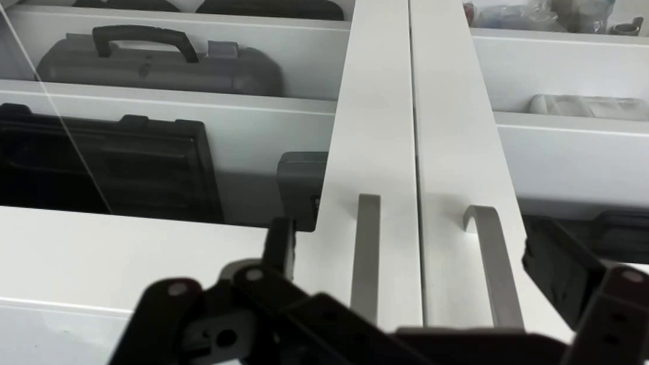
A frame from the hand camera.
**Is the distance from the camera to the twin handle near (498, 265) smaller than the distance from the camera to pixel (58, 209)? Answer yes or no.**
Yes.

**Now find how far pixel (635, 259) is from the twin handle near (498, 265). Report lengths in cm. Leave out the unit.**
33.1

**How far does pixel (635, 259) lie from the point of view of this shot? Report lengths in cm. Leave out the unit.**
45.3

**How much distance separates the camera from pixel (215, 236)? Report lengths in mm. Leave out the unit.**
265

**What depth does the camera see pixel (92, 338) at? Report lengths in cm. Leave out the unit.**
26.1

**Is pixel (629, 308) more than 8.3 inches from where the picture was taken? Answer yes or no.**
No.

